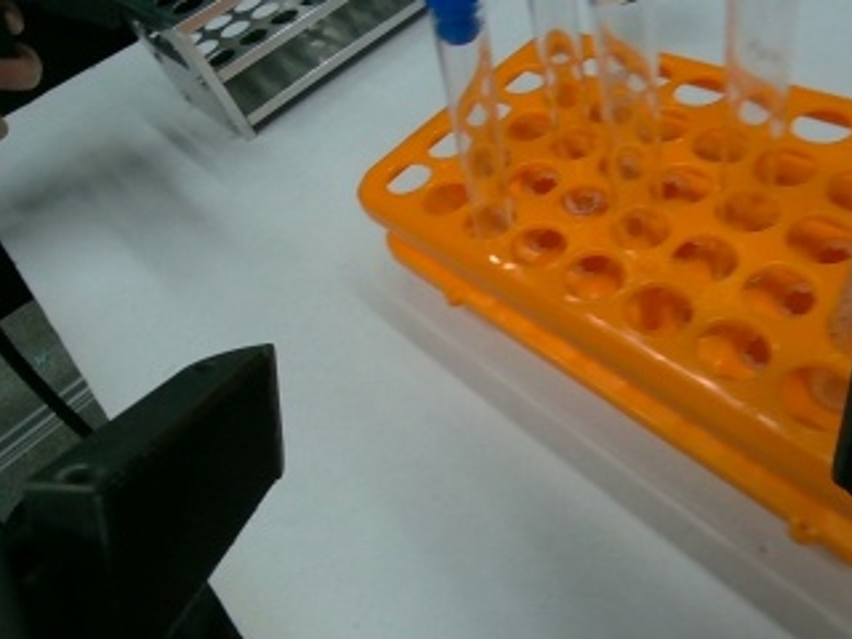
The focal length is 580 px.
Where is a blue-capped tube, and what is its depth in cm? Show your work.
Location: (488, 142)
Opposite edges: (450, 121), (497, 112)
Apparent span = sqrt((497 - 450)^2 + (121 - 112)^2) = 48 px
Actual span ≈ 1.4 cm
Distance from the camera = focal length * actual span / apparent span = 580 * 1.4 / 48 = 16.9 cm
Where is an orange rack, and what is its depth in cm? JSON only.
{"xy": [669, 299], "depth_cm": 16.2}
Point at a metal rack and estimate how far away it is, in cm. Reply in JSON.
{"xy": [246, 51], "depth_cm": 33.3}
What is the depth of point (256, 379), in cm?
8.4
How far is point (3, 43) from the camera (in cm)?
29.0
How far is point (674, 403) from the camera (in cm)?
14.7
